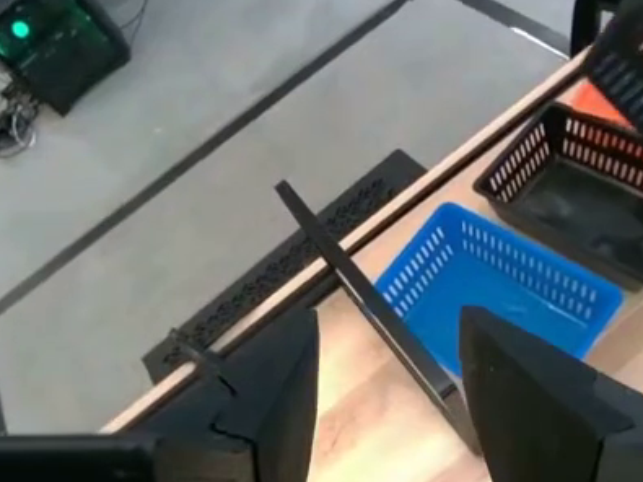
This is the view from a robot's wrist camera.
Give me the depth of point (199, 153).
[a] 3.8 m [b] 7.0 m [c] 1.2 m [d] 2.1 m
[d] 2.1 m
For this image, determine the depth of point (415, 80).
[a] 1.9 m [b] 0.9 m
[a] 1.9 m
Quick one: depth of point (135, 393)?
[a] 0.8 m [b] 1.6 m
[b] 1.6 m
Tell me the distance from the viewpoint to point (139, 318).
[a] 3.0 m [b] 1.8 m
[b] 1.8 m
